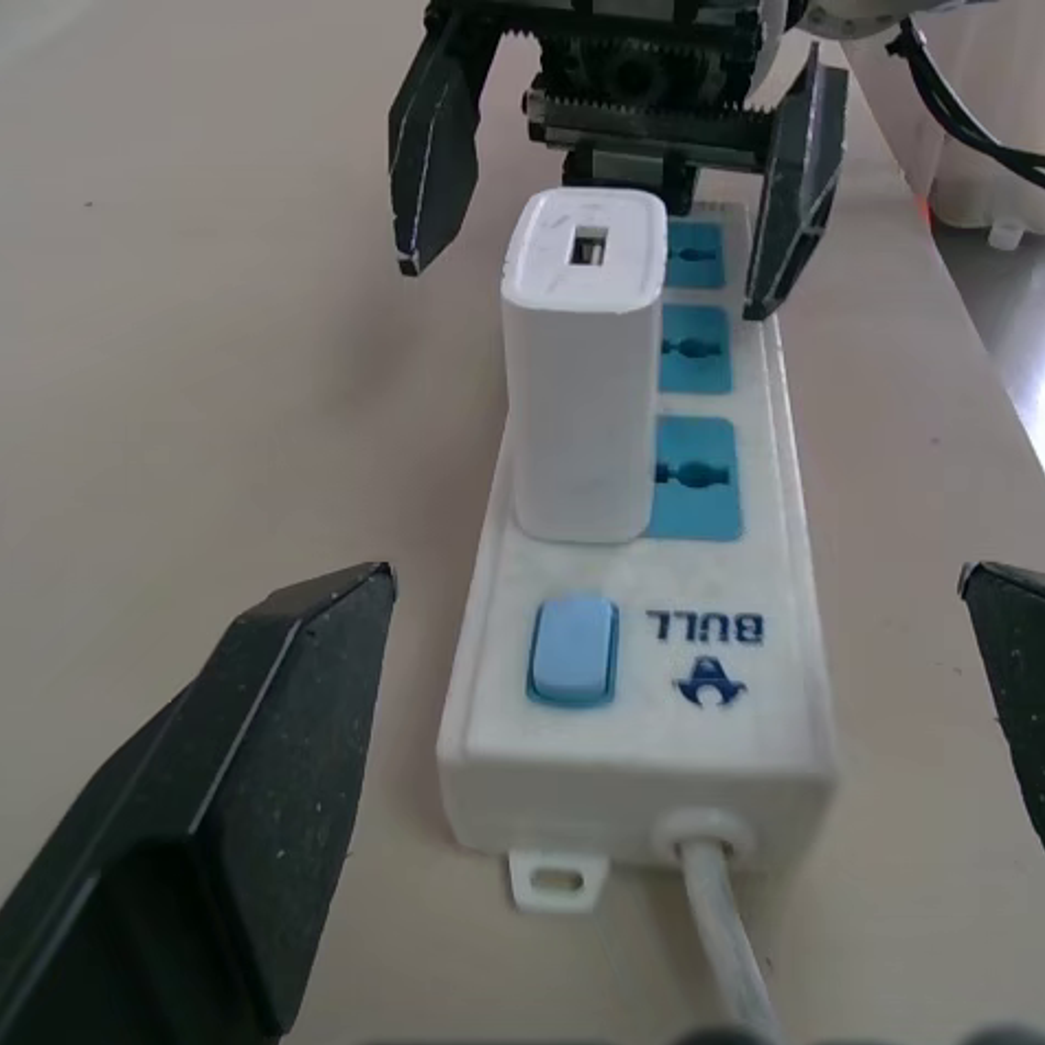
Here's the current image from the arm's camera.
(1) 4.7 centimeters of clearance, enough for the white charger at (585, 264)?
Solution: Yep
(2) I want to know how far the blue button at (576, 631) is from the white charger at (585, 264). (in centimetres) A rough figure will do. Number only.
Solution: 5
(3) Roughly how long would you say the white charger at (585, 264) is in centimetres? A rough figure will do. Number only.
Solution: 5
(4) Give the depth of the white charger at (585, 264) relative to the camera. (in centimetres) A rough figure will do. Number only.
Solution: 12
